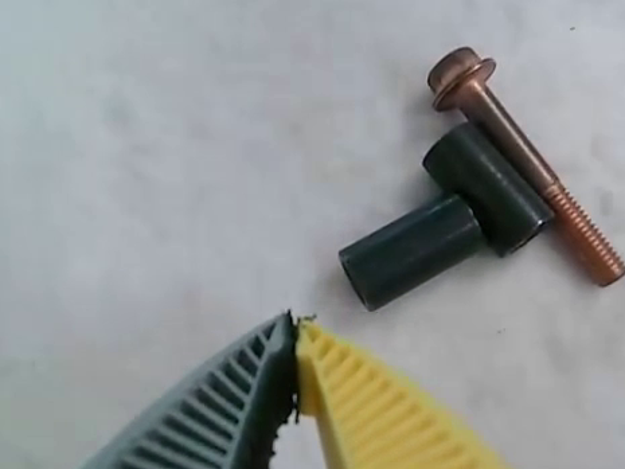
Identify the one closer to the camera: the spot at (x=274, y=355) or the bolt near (x=524, y=165). Answer in a sentence. -> Looking at the spot at (x=274, y=355) and the bolt near (x=524, y=165), the camera sits closer to the spot at (x=274, y=355).
Identify the one closer to the camera: the spot at (x=440, y=419) or the spot at (x=297, y=63). Answer in a sentence. -> Looking at the spot at (x=440, y=419) and the spot at (x=297, y=63), the camera sits closer to the spot at (x=440, y=419).
Camera-to-spot at (x=368, y=183) range? Report lengths in millimeters. Answer in a sentence. -> The spot at (x=368, y=183) has a depth from the camera of 188 mm.
Depth estimate for the spot at (x=58, y=176), please. Report lengths in millimeters. Answer in a sentence. -> In this image, the depth of the spot at (x=58, y=176) is roughly 199 mm.
Is the separation between the spot at (x=159, y=359) and the camera under 400 mm? (Y/N) -> Y
I need to know: is the spot at (x=160, y=350) over 100 mm from the camera? (Y/N) -> Y
